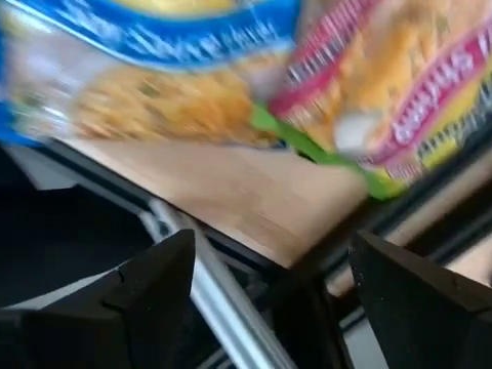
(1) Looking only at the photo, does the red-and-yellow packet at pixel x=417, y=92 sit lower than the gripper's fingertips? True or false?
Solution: false
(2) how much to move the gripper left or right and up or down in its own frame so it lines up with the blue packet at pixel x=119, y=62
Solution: left 56 millimetres; up 56 millimetres
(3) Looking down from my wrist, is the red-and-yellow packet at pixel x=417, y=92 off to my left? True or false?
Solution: false
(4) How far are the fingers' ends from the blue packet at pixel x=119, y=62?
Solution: roughly 87 millimetres
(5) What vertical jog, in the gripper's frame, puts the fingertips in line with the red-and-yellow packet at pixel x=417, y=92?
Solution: up 44 millimetres
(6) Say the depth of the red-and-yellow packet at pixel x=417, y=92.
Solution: roughly 140 millimetres
